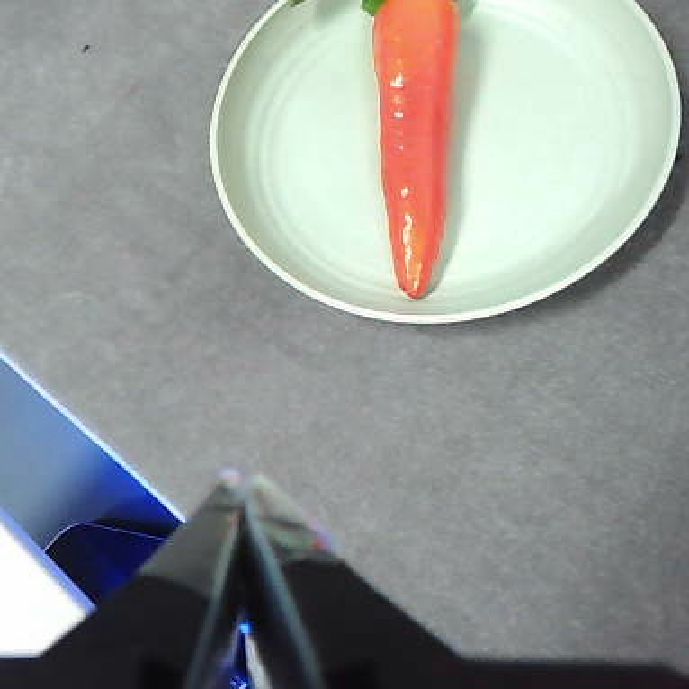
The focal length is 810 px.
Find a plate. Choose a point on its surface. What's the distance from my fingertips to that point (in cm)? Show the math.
Where the fingertips would meet: at (244, 499), depth ~ 13.4 cm
Plate: at (567, 107), depth ~ 36.8 cm
Forward = object depth - fingertip depth = 36.8 - 13.4 = 23.4 cm
Right of the fingertips ~ 14.6 cm
Down from the fingertips ~ -13.2 cm
Distance = sqrt(forward**2 + right**2 + down**2) = sqrt(23.4**2 + 14.6**2 + (-13.2)**2) = 30.6 cm
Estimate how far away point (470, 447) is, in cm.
32.9
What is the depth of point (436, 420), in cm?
33.6
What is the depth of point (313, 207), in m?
0.380
